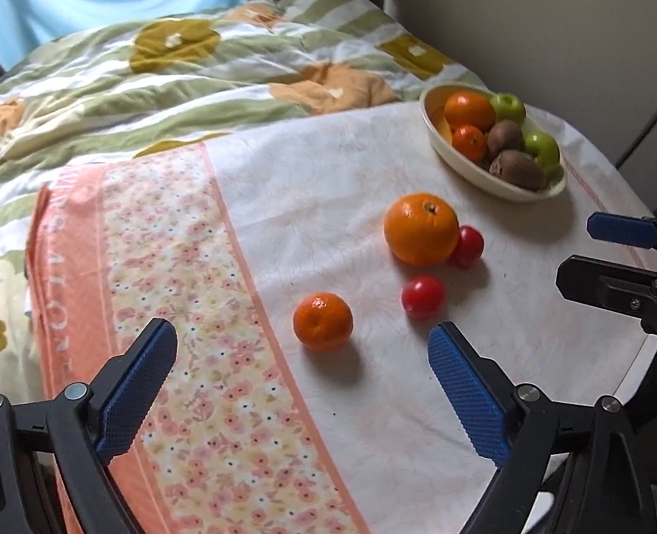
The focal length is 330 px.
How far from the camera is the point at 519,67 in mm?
782

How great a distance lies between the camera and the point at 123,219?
23.9cm

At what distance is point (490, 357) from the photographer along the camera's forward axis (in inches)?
8.87

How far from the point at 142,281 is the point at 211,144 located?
6.14 inches

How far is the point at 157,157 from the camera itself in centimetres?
28.1

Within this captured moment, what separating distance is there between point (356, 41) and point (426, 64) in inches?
8.16

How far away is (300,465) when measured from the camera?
17.6 cm

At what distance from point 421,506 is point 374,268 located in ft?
0.587

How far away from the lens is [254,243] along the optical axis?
0.247m

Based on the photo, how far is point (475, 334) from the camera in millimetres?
233

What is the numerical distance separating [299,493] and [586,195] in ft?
1.550

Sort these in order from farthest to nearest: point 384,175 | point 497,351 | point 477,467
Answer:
point 384,175 > point 497,351 > point 477,467

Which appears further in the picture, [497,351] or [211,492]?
[497,351]

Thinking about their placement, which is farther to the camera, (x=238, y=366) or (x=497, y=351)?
(x=497, y=351)

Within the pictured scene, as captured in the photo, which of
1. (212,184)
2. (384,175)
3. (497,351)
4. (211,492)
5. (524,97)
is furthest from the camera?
(524,97)

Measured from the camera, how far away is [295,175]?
0.941 feet

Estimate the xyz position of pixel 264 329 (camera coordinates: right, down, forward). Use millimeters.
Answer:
(-42, 42, 217)

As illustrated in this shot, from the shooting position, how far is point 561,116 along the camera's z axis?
2.404ft

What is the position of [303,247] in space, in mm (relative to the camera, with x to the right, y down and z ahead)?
(-19, -15, 252)

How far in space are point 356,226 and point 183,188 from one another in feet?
0.497

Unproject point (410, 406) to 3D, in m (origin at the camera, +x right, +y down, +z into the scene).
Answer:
(0.055, 0.093, 0.203)

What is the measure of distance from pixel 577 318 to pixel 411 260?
0.190m
